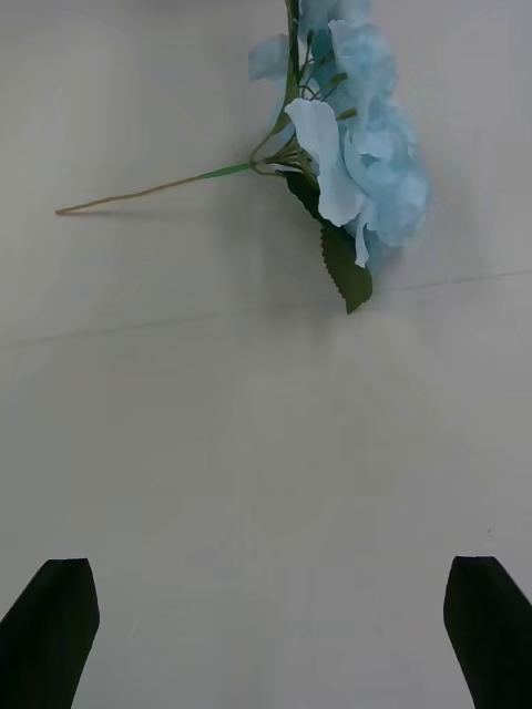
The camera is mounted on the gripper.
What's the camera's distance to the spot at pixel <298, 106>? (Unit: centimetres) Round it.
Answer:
22
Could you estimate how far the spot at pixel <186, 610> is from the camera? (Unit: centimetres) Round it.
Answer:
27
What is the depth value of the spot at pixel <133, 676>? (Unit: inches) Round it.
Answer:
10
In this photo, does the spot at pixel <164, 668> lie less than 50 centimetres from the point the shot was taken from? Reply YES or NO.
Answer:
YES
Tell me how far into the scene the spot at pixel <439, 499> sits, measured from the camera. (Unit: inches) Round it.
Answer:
10
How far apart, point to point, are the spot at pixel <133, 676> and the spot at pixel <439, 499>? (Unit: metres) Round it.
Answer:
0.22
